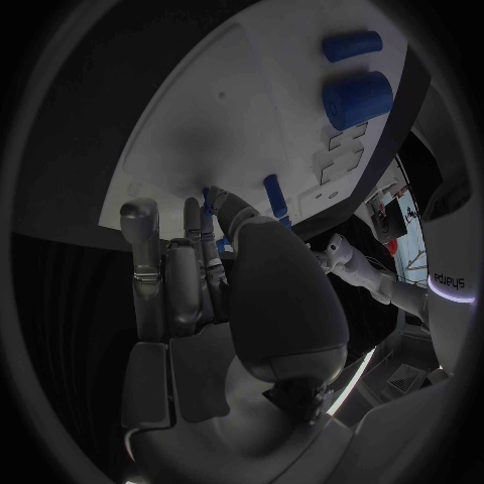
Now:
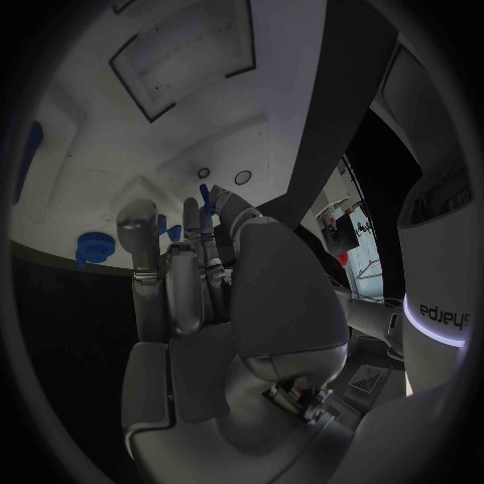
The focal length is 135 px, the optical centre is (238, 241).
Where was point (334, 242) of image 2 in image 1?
[383, 229]
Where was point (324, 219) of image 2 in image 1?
[373, 204]
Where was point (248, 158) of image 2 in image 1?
[338, 187]
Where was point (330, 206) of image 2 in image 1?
[379, 191]
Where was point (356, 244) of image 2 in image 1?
[405, 232]
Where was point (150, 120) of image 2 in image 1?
[320, 184]
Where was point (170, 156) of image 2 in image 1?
[308, 189]
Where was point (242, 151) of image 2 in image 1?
[337, 185]
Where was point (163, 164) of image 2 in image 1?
[304, 192]
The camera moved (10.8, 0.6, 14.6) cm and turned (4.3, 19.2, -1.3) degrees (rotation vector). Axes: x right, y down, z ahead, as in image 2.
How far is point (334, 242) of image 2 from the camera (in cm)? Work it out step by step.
Match in image 1: (383, 229)
Lens distortion: too large to triangulate
Estimated depth ≈ 162.0 cm
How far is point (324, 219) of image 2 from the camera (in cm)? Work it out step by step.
Match in image 1: (373, 204)
Lens distortion: too large to triangulate
Estimated depth ≈ 162.5 cm
